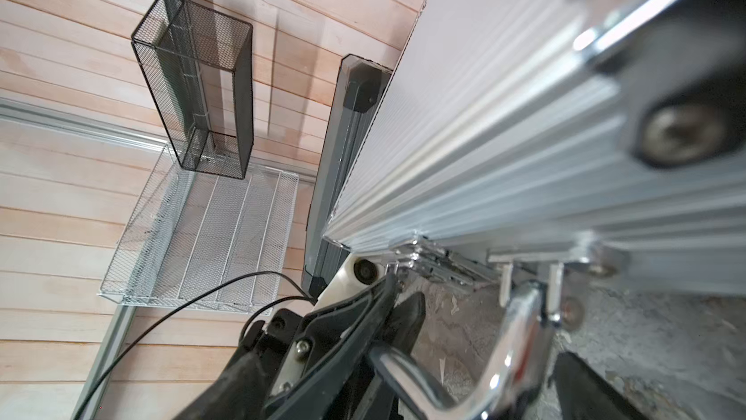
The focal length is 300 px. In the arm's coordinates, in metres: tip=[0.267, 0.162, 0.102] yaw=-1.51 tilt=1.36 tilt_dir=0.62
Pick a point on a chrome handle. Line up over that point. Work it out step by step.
Chrome handle: at (501, 354)
Going straight down, the gripper lands at: (618, 376)
Gap right in the image ≈ 0.037 m (measured parallel to the ground, though from here the point appears left of the landing spot)
Gap up in the image ≈ 0.003 m
Image right, in the arm's axes = (cos(yaw), sin(yaw)) = (cos(-1.51), sin(-1.51)) = (0.061, -0.998)
Image up, in the arm's axes = (-sin(yaw), cos(yaw)) = (0.998, 0.061)
Move = gap right × image right + gap up × image up = 0.037 × (0.061, -0.998) + 0.003 × (0.998, 0.061) = (0.005, -0.037) m
Goal = tip + move = (0.267, 0.162) + (0.005, -0.037) = (0.272, 0.125) m
Length of the move = √(0.005² + (-0.037)²) = 0.037 m
Lined up to begin with (within 0.02 m)? 0.037 ≥ 0.02, so no
